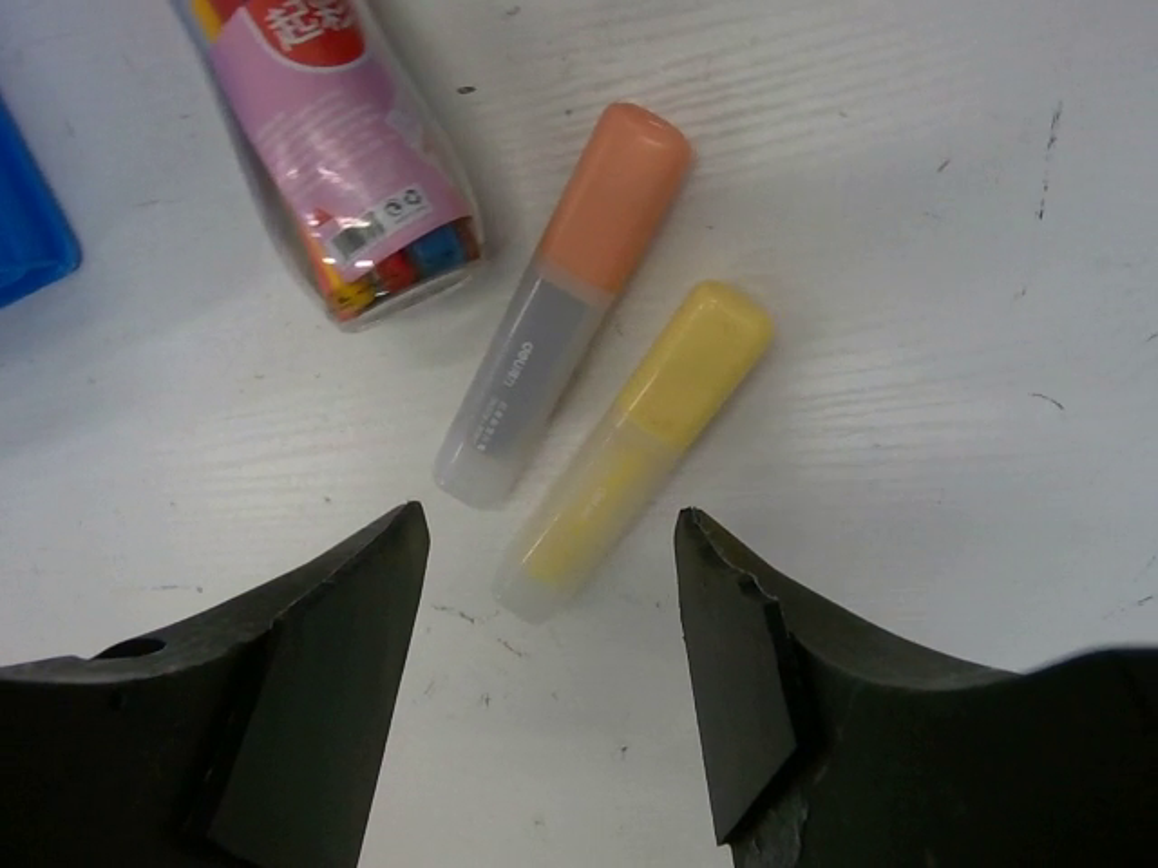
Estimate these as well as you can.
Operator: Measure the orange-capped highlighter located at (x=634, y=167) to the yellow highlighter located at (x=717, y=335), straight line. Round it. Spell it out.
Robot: Four centimetres
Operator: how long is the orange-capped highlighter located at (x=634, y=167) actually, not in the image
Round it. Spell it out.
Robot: Twelve centimetres
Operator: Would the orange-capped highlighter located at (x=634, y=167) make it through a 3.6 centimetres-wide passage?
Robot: Yep
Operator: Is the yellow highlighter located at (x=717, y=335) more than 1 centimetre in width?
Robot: Yep
